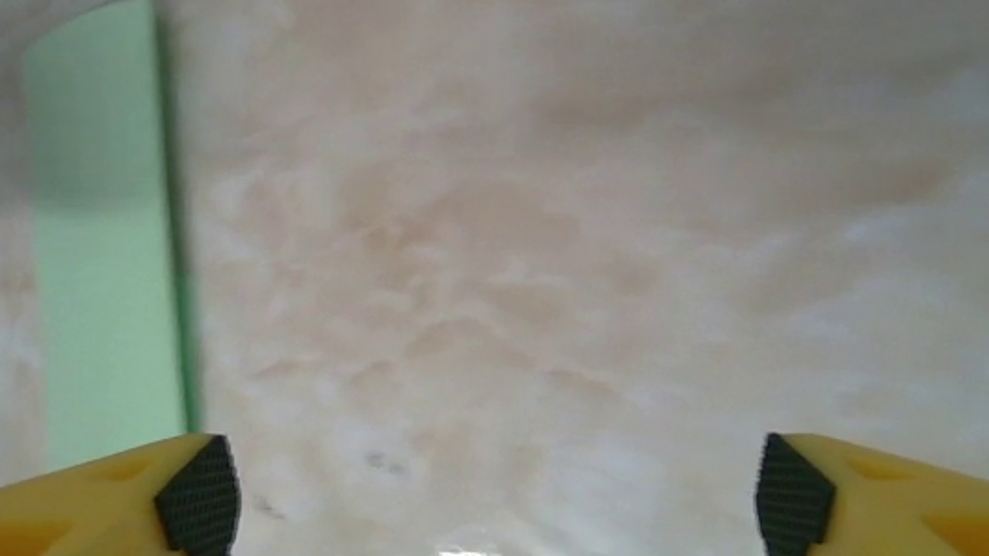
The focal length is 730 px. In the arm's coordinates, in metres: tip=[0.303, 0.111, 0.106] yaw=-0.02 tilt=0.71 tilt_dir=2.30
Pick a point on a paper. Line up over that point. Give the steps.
Paper: pixel (105, 242)
Spot straight below the gripper: (694, 355)
Error right in the image ≈ -0.230 m
Error up in the image ≈ 0.025 m
Image right, in the arm's axes = (cos(yaw), sin(yaw)) = (cos(-0.02), sin(-0.02)) = (1.000, -0.020)
Image up, in the arm's axes = (-sin(yaw), cos(yaw)) = (0.020, 1.000)
Move = error right × image right + error up × image up = -0.230 × (1.000, -0.020) + 0.025 × (0.020, 1.000) = (-0.230, 0.030) m
Goal = tip + move = (0.303, 0.111) + (-0.230, 0.030) = (0.073, 0.141) m
Length of the move = √((-0.230)² + 0.030²) = 0.232 m
Lined up to begin with (within 0.02 m)? 0.232 ≥ 0.02, so no
